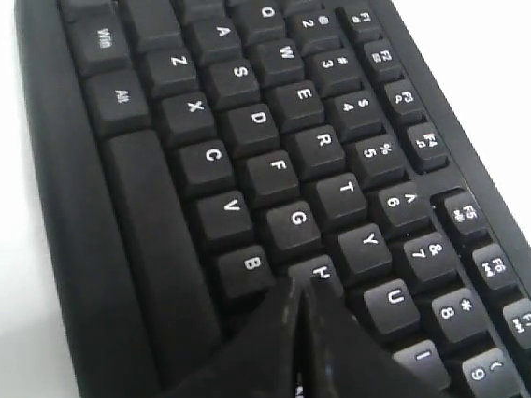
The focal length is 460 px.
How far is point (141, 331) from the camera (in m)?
0.128
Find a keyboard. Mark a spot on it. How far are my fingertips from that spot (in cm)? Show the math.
Where the fingertips would meet: at (300, 334), depth ≈ 12.0 cm
Keyboard: at (268, 140), depth ≈ 15.4 cm
Forward = object depth - fingertip depth = 15.4 - 12.0 = 3.4 cm
Right of the fingertips ≈ -1.0 cm
Down from the fingertips ≈ -5.5 cm
Total distance = √(forward² + right² + down²) = √(3.4² + (-1.0)² + (-5.5)²) = 6.5 cm
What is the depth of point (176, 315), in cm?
12.8
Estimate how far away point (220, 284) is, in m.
0.133
